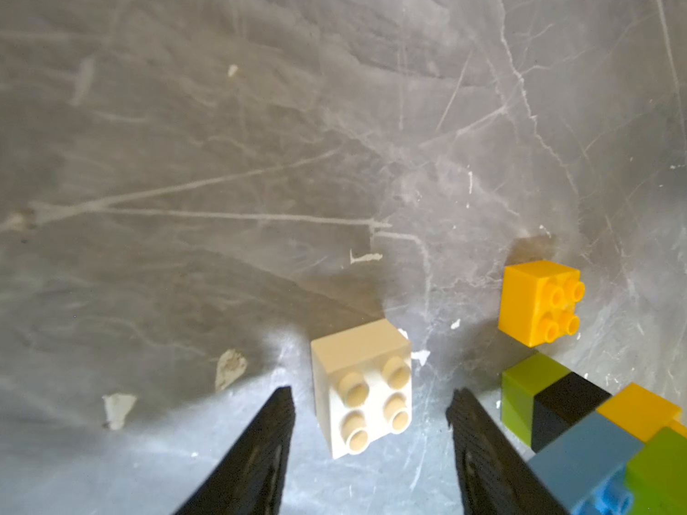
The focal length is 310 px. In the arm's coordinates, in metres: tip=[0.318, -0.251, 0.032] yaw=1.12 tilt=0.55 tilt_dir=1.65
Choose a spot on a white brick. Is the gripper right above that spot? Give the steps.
White brick: pixel (363, 388)
Going straight down, the gripper lands at: (360, 398)
Error right in the picture ~ 0.002 m
Error up in the picture ~ 0.002 m
Picture right, in the arm's axes = (cos(yaw), sin(yaw)) = (cos(1.12), sin(1.12)) = (0.436, 0.900)
Picture up, in the arm's axes = (-sin(yaw), cos(yaw)) = (-0.900, 0.436)
Move = error right * picture right + error up * picture up = 0.002 * (0.436, 0.900) + 0.002 * (-0.900, 0.436) = (-0.001, 0.003) m
Target = tip + move = (0.318, -0.251) + (-0.001, 0.003) = (0.317, -0.248) m
Length of the move = sqrt((-0.001)**2 + 0.003**2) = 0.003 m
Lined up (within 0.02 m)? 0.003 < 0.02, so yes
